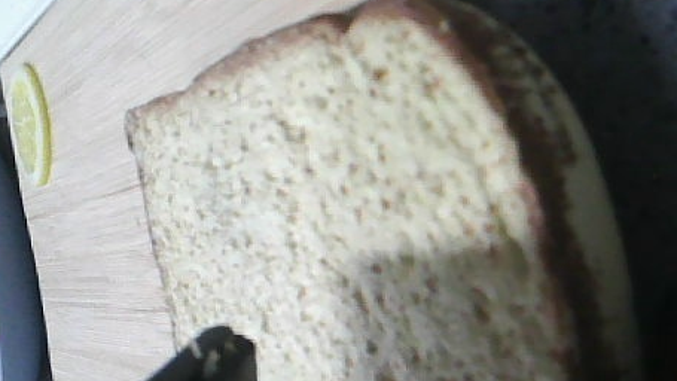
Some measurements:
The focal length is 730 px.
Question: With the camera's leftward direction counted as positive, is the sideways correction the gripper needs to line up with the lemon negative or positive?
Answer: Positive

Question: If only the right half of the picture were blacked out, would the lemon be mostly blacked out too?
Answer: No

